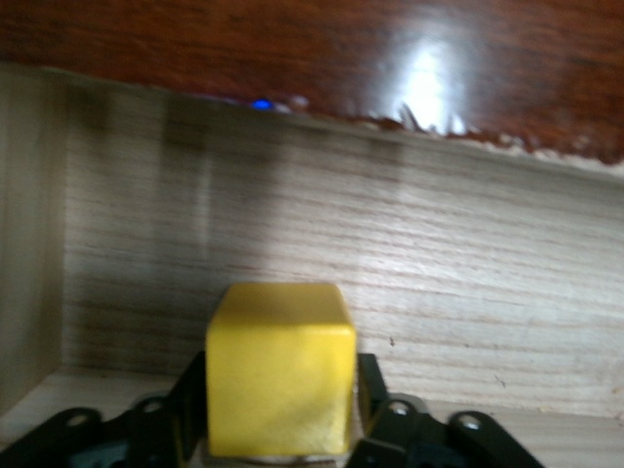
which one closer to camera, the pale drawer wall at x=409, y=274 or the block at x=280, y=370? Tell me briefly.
Should be the block.
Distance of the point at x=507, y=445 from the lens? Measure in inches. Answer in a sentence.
That's 3.8in.
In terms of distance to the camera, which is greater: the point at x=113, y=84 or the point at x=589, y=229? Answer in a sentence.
The point at x=589, y=229 lies farther out.
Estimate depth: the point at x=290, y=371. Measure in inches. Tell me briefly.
About 4.8in.
